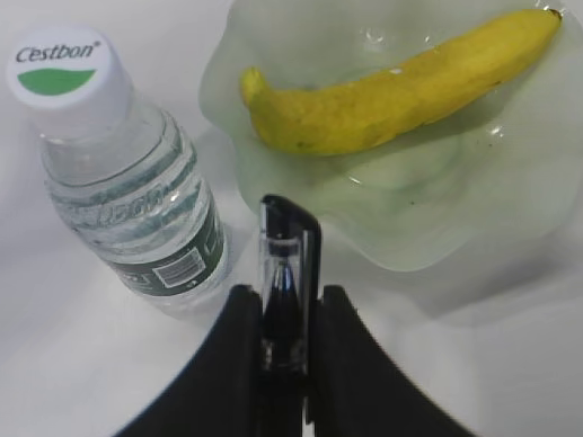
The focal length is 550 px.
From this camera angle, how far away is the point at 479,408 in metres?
0.289

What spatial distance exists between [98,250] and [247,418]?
6.71 inches

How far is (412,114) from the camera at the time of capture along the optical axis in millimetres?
325

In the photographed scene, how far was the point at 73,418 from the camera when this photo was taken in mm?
294

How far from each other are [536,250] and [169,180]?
21.9cm

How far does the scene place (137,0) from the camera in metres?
0.406

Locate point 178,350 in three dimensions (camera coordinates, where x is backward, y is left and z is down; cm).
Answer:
(-30.5, 6.1, 7.1)

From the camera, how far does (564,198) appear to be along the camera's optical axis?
27.6 cm

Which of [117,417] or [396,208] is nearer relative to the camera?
[117,417]

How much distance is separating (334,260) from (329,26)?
0.514 feet

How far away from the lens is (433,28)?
0.360 metres

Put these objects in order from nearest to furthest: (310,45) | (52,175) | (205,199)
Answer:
(52,175), (205,199), (310,45)

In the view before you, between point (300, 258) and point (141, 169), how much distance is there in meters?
0.107

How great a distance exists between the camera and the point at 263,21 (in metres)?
0.337

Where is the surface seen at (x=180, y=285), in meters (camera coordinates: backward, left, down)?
(-0.275, 0.054, 0.033)

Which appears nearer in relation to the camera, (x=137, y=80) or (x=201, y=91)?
(x=201, y=91)

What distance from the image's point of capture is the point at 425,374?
0.296m
